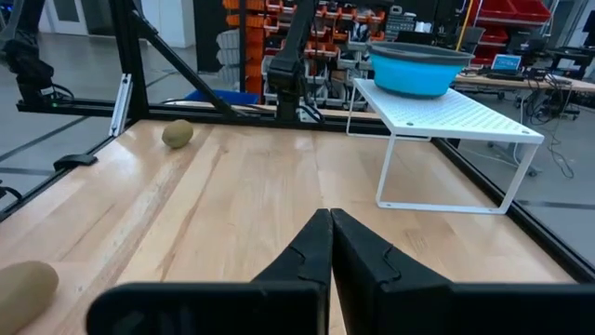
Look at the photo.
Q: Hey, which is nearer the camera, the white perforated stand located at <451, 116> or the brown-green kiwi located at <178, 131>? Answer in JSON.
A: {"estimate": "white perforated stand"}
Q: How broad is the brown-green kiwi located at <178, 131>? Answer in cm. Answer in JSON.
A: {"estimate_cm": 6.3}
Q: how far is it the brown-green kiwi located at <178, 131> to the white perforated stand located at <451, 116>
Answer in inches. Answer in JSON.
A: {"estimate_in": 19.5}
